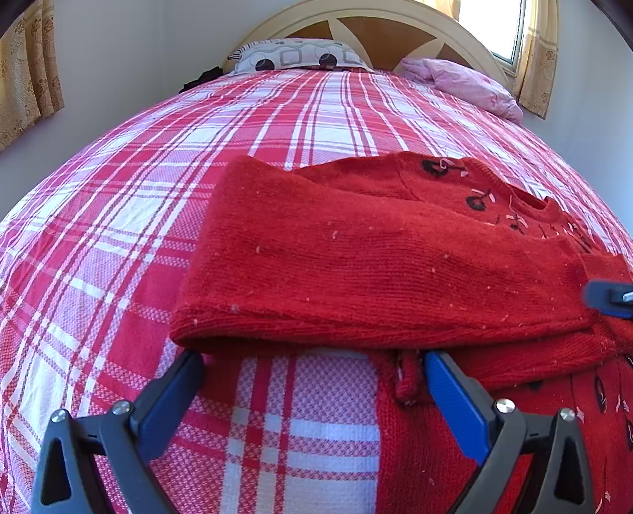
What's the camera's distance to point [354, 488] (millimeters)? 71
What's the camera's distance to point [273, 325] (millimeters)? 105
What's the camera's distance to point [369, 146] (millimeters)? 269
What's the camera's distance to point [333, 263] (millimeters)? 130
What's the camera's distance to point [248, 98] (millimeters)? 480
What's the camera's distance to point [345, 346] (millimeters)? 109
